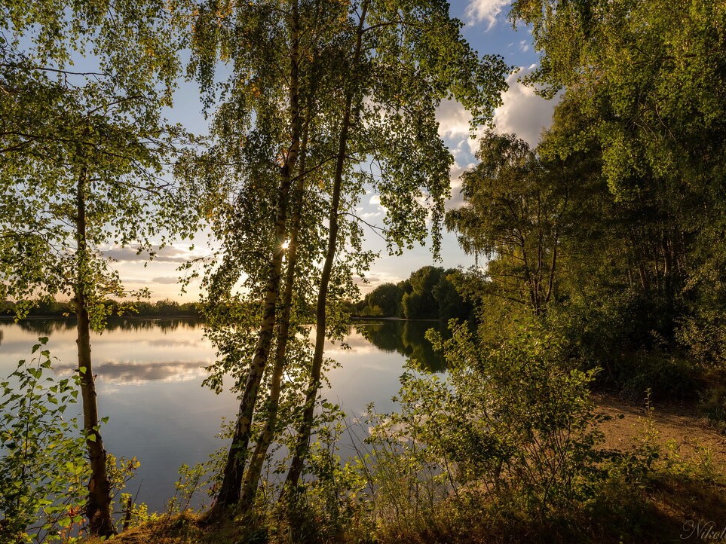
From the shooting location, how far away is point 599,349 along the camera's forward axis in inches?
524

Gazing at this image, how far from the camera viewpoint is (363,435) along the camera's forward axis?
9324 mm

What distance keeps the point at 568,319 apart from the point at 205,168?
13.6 meters

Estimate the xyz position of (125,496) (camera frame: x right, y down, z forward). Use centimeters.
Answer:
(-383, 365, 615)

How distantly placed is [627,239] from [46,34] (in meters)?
21.5

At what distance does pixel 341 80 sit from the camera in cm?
529

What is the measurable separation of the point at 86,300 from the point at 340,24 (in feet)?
18.3

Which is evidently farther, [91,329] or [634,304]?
[634,304]

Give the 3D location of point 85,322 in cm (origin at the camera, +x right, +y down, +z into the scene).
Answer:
(-416, 75, 573)

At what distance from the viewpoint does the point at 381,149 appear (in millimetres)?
5720

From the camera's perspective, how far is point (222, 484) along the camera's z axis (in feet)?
17.0

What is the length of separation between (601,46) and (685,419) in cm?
960

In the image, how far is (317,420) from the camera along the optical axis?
13.7 feet

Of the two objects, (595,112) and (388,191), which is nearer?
(388,191)

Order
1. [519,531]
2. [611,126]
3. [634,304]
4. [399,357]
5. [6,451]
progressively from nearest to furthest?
[519,531], [611,126], [6,451], [634,304], [399,357]

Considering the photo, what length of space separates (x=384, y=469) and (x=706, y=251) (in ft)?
44.8

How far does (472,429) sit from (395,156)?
392cm

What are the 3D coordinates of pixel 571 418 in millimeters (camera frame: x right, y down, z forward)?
(2098, 1471, 3628)

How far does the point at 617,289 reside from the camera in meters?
16.8

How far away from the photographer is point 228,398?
623 inches

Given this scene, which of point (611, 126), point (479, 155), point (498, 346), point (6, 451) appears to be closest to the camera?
point (498, 346)

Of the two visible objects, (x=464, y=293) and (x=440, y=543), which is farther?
(x=464, y=293)

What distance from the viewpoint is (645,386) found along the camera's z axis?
37.3ft
